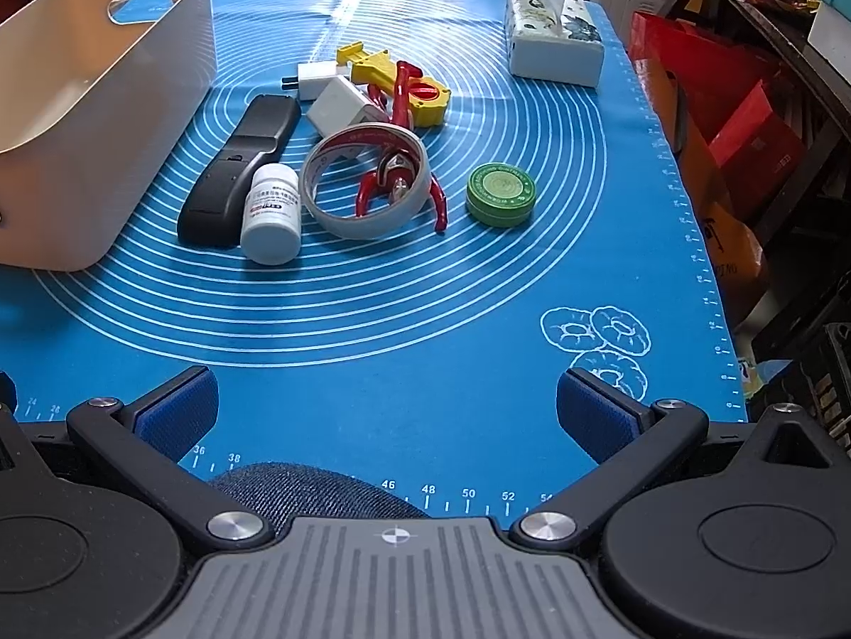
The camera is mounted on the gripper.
Prompt: For a narrow frame that holds only half the photo, left or right, which half should go in so the beige bin near (33, 150) is included?
Response: left

Prompt: Going by the picture, should the beige bin near (33, 150) be shifted left or right to make it more off-centre?
Response: left

Prompt: A hand reaching in from which edge of the photo is more likely to knock the small white bottle near (273, 227), left or right?
Response: left

Prompt: Hit the small white bottle near (273, 227) from its left side, as seen in the image: would it move toward the picture's middle?
Response: yes

